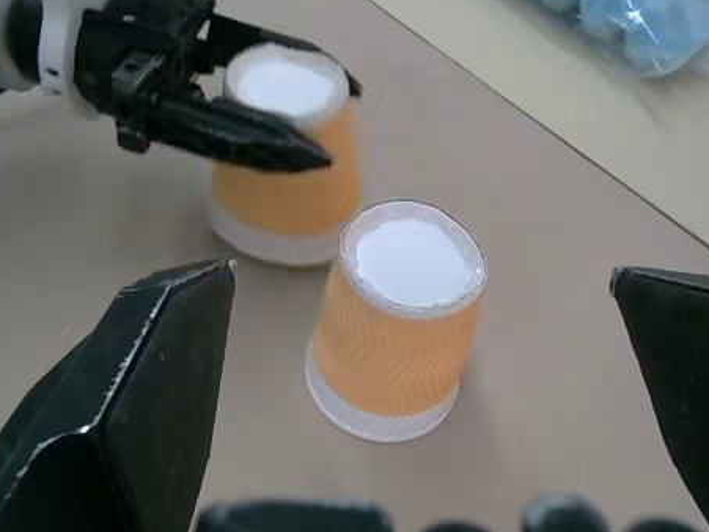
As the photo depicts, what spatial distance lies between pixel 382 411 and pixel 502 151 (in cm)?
21.2

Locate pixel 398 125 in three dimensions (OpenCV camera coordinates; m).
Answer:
(0.028, -0.090, 0.392)

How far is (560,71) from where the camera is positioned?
0.453 metres

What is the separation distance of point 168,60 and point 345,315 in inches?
4.84

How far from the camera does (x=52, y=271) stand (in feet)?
0.947

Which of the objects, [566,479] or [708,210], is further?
[708,210]

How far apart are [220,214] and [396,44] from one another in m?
0.229

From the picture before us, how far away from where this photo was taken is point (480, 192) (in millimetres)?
361

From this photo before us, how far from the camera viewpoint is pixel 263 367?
0.272 m

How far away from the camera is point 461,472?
0.828 feet

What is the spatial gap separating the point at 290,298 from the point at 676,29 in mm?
365

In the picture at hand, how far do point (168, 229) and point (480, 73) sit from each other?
0.831 feet

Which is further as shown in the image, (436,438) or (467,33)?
(467,33)

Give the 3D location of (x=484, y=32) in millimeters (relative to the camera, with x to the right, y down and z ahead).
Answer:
(102, -183, 476)

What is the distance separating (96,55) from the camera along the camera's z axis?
0.800 ft

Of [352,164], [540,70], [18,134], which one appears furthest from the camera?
[540,70]

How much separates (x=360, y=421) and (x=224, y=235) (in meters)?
0.114

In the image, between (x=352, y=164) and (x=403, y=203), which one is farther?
(x=352, y=164)

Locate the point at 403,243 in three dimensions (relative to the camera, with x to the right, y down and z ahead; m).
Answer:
(0.018, -0.008, 0.222)

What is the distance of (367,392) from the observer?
23.7 cm

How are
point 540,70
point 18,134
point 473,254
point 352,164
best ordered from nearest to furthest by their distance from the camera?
point 473,254
point 352,164
point 18,134
point 540,70

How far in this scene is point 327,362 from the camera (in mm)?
250

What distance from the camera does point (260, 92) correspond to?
0.836 feet
